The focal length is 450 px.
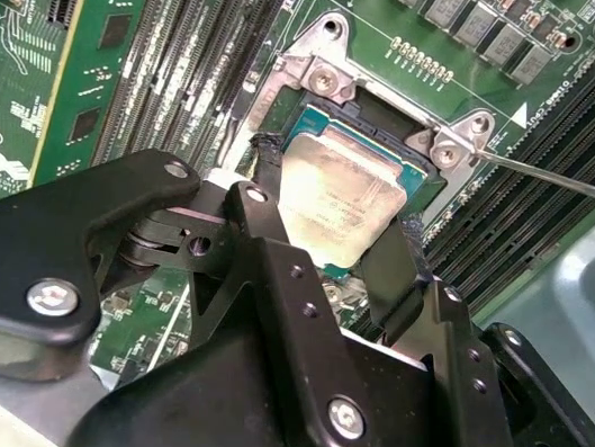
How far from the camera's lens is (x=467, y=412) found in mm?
75

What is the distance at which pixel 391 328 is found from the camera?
5.04 inches

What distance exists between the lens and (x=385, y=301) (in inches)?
5.34

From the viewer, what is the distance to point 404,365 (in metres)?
0.089

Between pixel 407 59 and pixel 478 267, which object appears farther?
pixel 478 267

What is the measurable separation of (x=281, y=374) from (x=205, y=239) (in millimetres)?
48

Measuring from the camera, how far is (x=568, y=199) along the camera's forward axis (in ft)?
0.511

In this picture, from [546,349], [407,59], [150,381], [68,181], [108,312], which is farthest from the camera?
[108,312]

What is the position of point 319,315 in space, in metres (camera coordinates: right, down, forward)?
(0.004, 0.016, 0.078)

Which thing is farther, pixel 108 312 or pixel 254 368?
pixel 108 312

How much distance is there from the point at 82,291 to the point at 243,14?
0.314ft

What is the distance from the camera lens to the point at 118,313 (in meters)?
0.198

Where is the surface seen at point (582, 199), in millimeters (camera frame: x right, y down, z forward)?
(100, -8, 156)

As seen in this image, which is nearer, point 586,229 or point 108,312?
point 586,229

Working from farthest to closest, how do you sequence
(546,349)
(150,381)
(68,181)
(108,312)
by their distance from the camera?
(108,312), (546,349), (68,181), (150,381)

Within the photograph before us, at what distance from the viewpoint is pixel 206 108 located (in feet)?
0.469

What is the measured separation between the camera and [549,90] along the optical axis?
0.137 metres

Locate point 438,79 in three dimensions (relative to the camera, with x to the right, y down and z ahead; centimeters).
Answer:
(4.3, -4.4, 13.7)

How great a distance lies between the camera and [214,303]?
99 mm

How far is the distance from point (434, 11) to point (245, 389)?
0.109 meters

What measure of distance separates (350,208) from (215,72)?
0.196 feet

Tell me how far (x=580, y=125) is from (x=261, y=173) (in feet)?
0.339

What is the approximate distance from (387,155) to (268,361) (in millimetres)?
91
